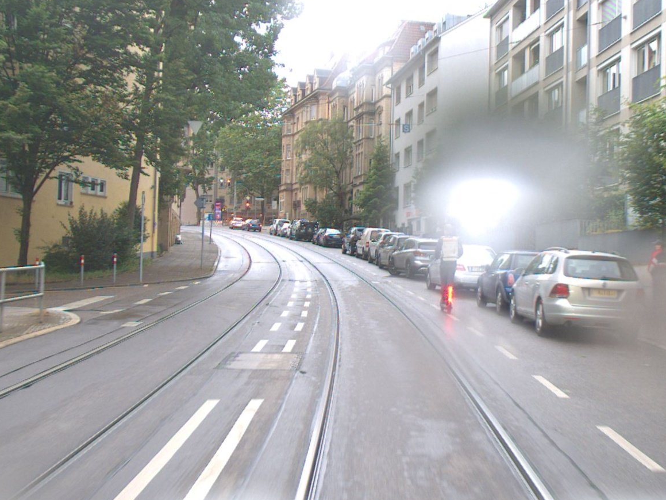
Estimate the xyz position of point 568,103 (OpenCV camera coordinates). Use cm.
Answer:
(1125, -668, 4366)

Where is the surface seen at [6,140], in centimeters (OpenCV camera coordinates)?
(-985, -316, 2887)

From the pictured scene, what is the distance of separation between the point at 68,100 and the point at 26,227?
4944 millimetres

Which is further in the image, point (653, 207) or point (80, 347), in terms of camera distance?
point (653, 207)

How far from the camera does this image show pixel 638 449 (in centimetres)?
699

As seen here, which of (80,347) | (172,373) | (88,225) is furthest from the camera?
(88,225)

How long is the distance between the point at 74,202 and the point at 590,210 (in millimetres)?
21490

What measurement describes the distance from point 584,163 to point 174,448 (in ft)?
99.2

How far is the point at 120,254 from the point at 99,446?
103ft

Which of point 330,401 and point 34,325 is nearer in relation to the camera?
point 330,401

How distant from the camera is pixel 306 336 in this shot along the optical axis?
14847 millimetres

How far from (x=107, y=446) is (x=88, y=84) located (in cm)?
2870

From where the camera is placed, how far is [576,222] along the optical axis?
2931cm

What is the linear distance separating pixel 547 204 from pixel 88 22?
1773cm

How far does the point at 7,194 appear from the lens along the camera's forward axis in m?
36.0

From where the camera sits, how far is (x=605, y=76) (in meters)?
39.8

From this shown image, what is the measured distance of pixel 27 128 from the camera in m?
30.1

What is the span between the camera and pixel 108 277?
34.4 m

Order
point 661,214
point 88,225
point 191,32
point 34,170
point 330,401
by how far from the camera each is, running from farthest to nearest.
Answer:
point 191,32 > point 88,225 > point 34,170 > point 661,214 > point 330,401

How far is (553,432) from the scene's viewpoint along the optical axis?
7.40 meters

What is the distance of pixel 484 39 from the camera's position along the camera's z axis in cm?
6603

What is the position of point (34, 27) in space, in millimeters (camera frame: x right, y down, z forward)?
(-9525, -6782, 30402)

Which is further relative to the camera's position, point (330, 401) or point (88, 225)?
point (88, 225)
